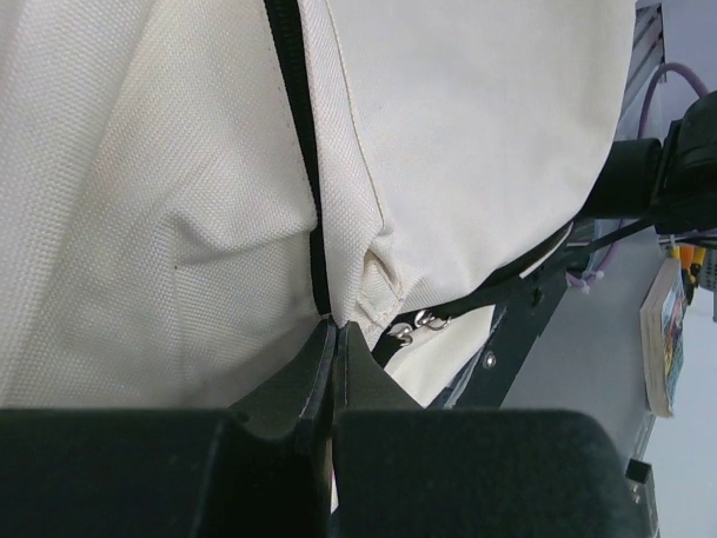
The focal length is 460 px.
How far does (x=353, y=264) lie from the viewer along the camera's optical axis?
152 millimetres

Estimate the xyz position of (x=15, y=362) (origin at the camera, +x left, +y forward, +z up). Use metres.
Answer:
(0.074, 0.098, -0.020)

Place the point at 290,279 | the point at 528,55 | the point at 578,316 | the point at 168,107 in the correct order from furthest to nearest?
the point at 578,316 > the point at 528,55 > the point at 290,279 > the point at 168,107

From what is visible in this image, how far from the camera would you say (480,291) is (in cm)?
24.1

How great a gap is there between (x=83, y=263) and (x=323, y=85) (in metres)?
0.088

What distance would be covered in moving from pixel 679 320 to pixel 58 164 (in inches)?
32.66

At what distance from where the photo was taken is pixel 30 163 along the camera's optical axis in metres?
0.094

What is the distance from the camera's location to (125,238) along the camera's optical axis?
115mm

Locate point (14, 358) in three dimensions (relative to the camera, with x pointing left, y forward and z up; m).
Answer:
(0.073, 0.098, -0.019)

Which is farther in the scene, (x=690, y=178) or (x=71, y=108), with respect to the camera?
(x=690, y=178)

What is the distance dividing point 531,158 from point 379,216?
0.124 meters

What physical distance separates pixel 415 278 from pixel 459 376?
133mm

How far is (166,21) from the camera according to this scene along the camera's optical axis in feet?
0.383

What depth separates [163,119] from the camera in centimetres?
11.8

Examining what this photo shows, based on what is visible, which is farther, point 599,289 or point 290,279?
point 599,289

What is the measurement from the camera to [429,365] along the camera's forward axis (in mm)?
222

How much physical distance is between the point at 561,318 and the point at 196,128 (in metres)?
0.374

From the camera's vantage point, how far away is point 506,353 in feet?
1.105

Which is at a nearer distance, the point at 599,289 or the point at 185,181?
the point at 185,181

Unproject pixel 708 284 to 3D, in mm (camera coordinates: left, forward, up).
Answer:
(-704, 915, -31)

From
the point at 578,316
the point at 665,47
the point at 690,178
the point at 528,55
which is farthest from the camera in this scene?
the point at 665,47

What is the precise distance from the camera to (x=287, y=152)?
14.4 centimetres

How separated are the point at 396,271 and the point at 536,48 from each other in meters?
0.151
